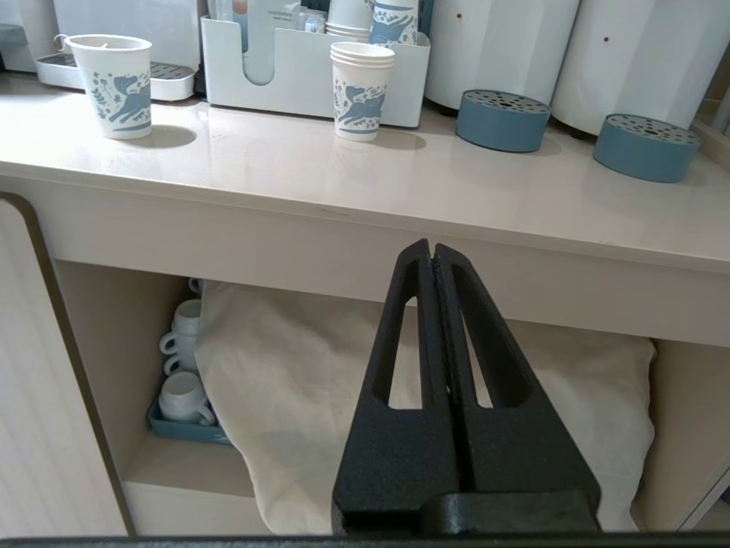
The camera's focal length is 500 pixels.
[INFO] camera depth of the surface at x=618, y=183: 590 mm
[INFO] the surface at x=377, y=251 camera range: 479 mm
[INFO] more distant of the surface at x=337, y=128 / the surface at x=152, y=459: the surface at x=152, y=459
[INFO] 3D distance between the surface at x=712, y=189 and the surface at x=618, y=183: 128 mm
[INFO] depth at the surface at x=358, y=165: 547 mm
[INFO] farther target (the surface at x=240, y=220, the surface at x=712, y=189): the surface at x=712, y=189
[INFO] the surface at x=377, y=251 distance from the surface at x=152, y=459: 542 mm
